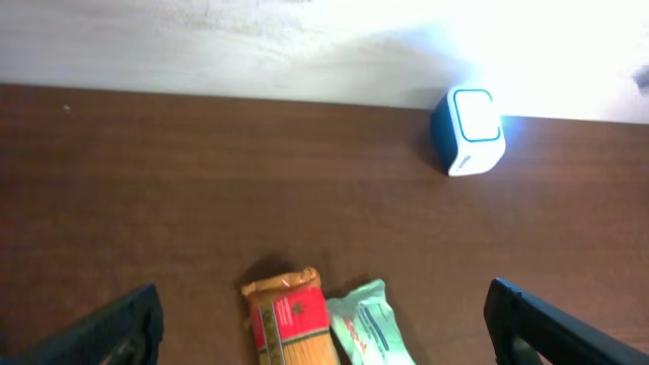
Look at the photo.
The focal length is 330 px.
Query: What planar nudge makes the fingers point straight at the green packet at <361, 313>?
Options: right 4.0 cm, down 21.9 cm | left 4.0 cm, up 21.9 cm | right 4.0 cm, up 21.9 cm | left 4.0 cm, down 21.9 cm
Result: right 4.0 cm, down 21.9 cm
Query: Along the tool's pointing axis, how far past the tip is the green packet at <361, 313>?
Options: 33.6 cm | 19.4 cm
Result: 19.4 cm
